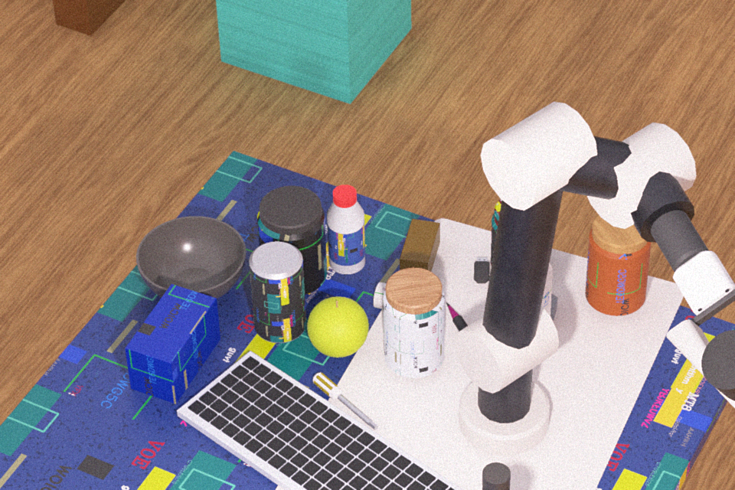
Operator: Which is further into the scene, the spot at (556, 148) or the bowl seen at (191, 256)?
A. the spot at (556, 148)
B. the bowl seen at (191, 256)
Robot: B.
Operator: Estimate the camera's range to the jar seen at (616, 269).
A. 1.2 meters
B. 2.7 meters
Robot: B.
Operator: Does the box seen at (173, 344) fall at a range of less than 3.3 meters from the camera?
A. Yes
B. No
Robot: A.
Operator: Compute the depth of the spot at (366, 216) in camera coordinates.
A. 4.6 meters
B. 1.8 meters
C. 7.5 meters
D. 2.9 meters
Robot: D.
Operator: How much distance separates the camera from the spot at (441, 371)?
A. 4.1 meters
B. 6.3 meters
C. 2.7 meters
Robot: C.
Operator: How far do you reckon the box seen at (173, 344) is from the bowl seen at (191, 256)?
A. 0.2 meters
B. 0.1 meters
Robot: A.
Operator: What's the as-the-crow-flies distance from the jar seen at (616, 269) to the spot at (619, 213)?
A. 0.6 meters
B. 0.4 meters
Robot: B.
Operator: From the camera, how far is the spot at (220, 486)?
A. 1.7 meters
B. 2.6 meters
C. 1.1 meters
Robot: B.
